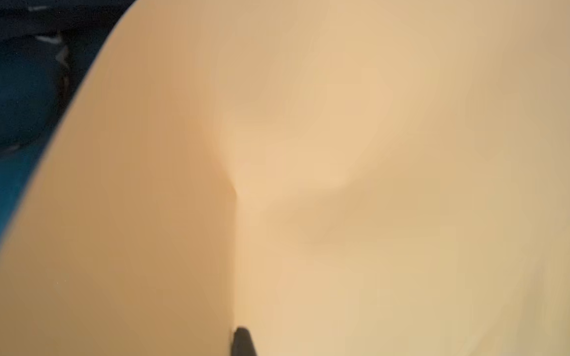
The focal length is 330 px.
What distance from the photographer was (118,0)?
103mm

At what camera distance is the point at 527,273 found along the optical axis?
0.871ft

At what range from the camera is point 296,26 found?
0.133 meters

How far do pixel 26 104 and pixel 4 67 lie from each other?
1.3cm

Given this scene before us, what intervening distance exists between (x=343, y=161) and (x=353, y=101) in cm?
2.4

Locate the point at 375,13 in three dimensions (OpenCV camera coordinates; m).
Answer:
(0.038, -0.066, 0.147)

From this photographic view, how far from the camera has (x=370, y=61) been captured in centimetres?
14.9

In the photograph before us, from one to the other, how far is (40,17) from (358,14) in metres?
0.121

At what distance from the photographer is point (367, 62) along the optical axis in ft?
0.486

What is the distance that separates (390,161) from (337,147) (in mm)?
31

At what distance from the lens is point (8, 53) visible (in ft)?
0.331

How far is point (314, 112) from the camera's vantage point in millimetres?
140

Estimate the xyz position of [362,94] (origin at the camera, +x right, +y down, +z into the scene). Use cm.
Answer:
(3.2, -3.4, 14.9)

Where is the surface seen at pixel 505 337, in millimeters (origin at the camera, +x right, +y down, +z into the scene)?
(156, 107, 272)

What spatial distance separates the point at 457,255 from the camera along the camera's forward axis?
0.208 metres

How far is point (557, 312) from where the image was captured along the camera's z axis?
31.4cm
